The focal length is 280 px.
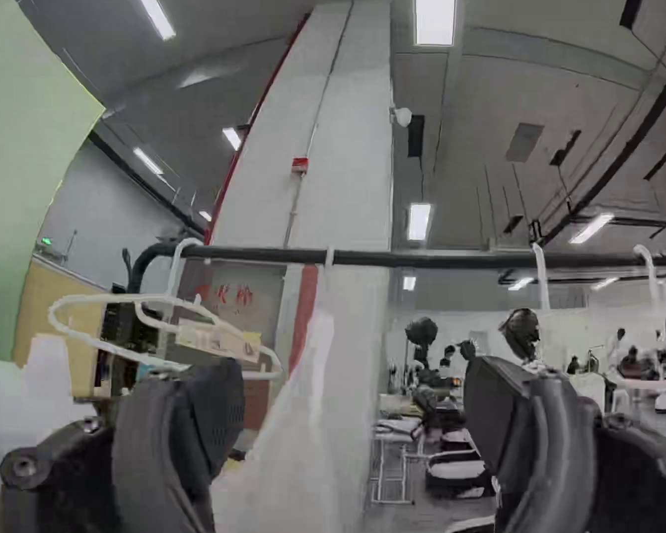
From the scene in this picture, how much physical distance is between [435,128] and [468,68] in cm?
106.4

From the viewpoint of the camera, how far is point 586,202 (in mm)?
3185

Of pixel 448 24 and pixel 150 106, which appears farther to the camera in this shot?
pixel 150 106

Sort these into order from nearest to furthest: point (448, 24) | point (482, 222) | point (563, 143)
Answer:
point (448, 24), point (563, 143), point (482, 222)

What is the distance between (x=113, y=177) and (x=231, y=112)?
9.841 feet

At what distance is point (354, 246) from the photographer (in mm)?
1401

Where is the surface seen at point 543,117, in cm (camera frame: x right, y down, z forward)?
(340.7, -234.7, 325.9)

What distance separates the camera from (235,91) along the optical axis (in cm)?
355.3

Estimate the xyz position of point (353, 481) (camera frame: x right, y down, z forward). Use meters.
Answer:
(0.069, 0.960, 1.026)

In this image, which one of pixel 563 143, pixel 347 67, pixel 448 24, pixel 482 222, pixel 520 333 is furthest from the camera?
pixel 482 222

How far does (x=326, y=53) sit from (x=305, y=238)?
190.0cm

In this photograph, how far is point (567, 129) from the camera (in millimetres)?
3274

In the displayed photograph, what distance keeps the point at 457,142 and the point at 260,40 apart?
363.8 centimetres

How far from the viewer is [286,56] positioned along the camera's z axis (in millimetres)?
2231

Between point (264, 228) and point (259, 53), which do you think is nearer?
point (264, 228)

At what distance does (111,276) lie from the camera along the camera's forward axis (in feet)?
15.14

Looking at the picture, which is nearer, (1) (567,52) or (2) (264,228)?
(2) (264,228)

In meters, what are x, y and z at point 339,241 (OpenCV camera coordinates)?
(0.032, -0.128, 1.426)

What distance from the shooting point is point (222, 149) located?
481.6 cm

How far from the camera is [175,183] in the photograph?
5769 millimetres

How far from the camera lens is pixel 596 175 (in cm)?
317.6

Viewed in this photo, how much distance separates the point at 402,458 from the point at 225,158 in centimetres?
560.5

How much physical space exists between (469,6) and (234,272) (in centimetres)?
393.8
